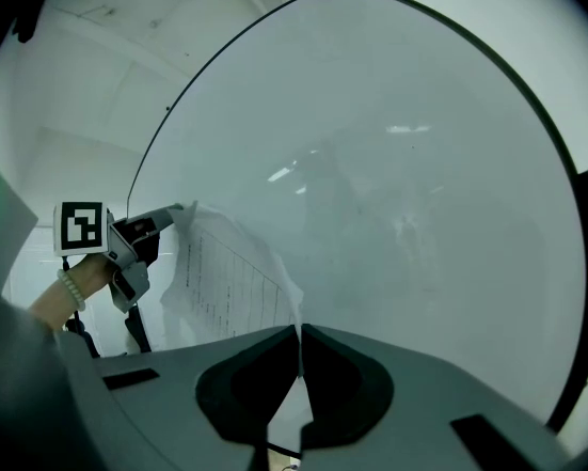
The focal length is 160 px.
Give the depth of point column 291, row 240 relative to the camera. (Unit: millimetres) approximately 140 mm
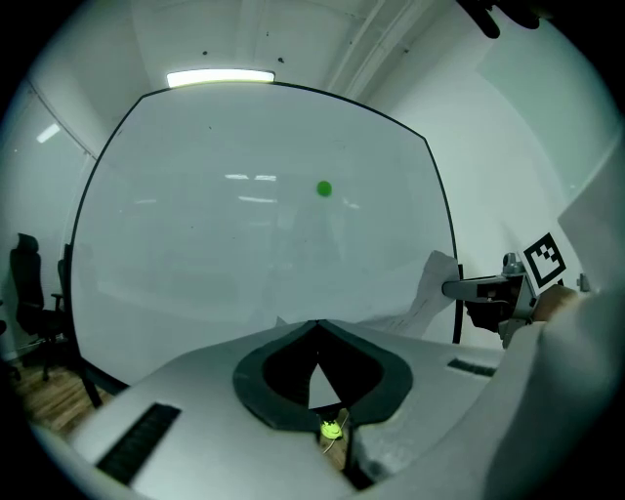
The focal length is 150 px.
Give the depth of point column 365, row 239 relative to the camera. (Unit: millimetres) approximately 299 mm
